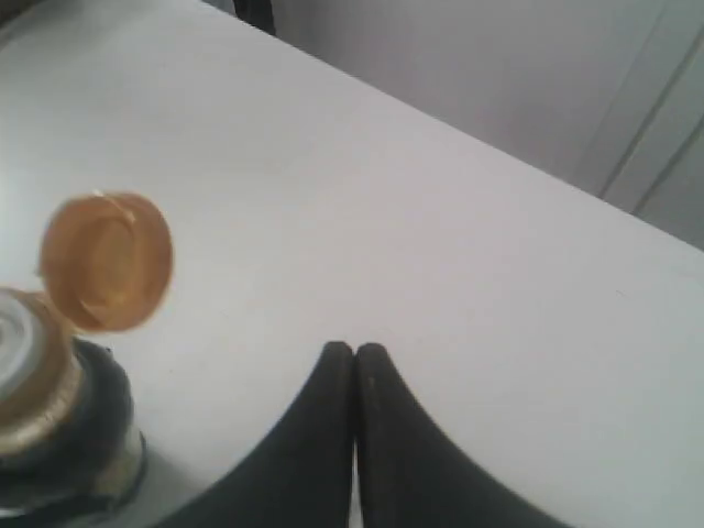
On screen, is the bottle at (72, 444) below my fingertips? Yes
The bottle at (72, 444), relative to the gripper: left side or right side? Left
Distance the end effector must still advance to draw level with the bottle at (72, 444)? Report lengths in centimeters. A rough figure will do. 7 centimeters
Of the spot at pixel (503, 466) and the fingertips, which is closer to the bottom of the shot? The spot at pixel (503, 466)
